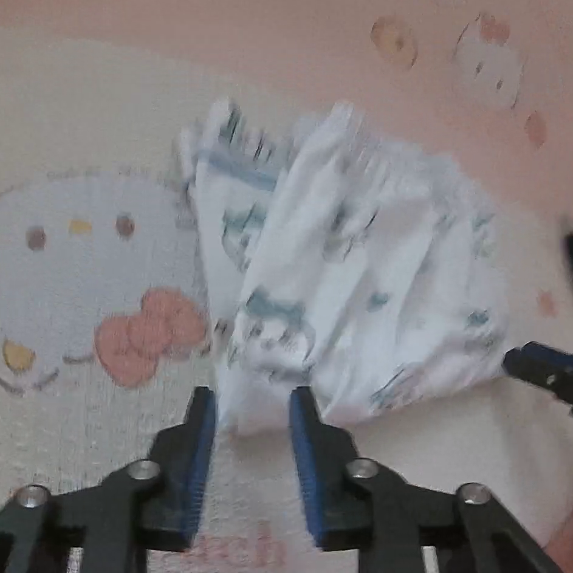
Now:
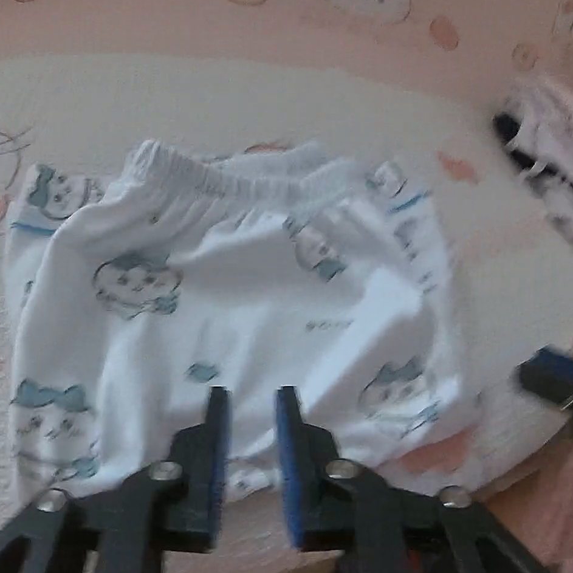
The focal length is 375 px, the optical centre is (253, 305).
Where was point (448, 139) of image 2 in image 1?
[534, 253]
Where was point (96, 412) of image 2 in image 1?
hidden
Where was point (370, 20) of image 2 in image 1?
[486, 107]
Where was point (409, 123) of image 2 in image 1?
[513, 234]
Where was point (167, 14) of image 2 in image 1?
[331, 50]
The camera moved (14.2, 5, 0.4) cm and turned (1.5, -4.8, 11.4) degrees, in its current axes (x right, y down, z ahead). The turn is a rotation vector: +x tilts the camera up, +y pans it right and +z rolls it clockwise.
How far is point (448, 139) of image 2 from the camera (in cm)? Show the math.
Same point in image 1: (534, 253)
Lens distortion: too large to triangulate
Depth by eye ≈ 31.8 cm
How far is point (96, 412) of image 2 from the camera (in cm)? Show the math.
Same point in image 1: hidden, so can't triangulate
Depth by eye ≈ 14.1 cm
